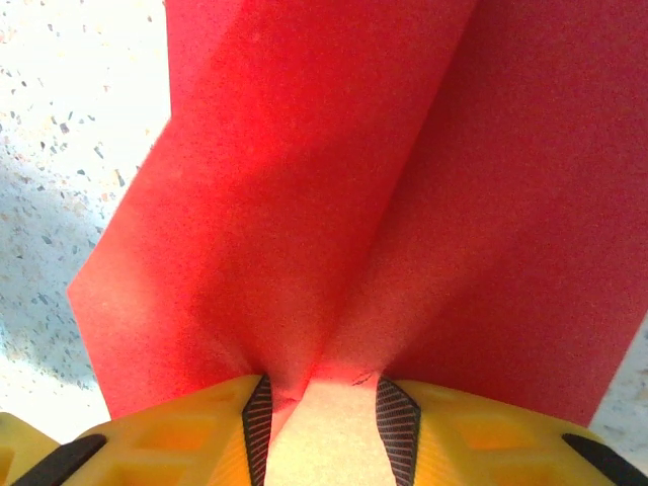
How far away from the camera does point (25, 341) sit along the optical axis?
154mm

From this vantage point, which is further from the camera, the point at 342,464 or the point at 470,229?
the point at 342,464

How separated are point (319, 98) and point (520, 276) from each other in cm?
4.7

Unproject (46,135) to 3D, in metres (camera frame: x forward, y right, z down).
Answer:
(0.107, -0.076, -0.031)

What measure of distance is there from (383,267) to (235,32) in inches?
2.04

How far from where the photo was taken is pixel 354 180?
0.073 meters

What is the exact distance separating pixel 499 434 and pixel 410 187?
0.147 feet

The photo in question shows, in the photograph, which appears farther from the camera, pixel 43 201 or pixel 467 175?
pixel 43 201

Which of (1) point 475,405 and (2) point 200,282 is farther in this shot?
(2) point 200,282

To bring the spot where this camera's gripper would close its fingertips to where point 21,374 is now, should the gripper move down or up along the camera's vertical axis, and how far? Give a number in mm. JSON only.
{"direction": "down", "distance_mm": 19}

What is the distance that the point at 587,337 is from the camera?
0.068 meters

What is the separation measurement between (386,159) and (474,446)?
0.051 m

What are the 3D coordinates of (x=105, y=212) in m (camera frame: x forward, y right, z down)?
(0.108, -0.060, -0.010)

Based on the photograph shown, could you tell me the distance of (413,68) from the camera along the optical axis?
0.063 metres

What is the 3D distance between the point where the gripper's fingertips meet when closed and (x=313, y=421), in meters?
0.015

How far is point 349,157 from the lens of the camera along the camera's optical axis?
0.236 ft

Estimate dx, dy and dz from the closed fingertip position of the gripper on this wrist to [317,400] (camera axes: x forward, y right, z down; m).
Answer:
(0.005, -0.003, 0.003)

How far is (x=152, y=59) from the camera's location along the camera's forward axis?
8.4cm

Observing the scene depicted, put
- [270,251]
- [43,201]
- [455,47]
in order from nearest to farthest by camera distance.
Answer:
[455,47]
[270,251]
[43,201]

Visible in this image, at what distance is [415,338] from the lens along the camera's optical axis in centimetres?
8.1

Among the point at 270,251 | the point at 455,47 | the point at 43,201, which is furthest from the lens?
the point at 43,201

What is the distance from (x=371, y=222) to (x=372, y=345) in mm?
28

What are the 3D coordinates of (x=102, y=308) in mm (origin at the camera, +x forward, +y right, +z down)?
(108, -61, 17)

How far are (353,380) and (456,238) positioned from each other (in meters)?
0.042

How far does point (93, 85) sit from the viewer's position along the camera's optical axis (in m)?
0.094

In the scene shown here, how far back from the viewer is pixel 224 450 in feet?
0.198

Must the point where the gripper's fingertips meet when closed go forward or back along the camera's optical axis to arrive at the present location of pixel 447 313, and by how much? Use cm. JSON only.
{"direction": "back", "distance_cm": 1.7}
